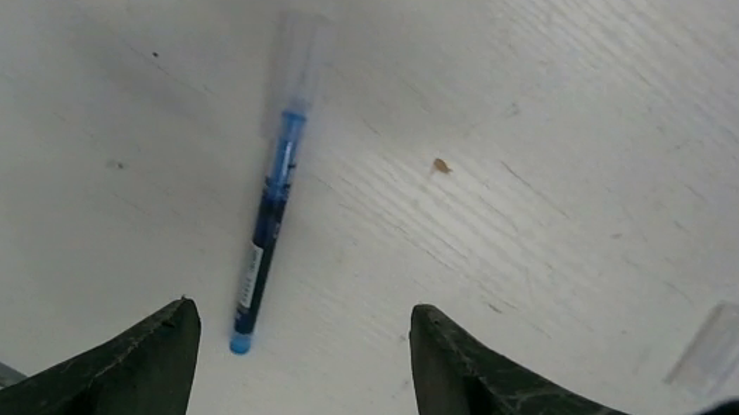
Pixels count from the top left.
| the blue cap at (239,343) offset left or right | 3 cm left |
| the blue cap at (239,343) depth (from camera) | 24 cm |
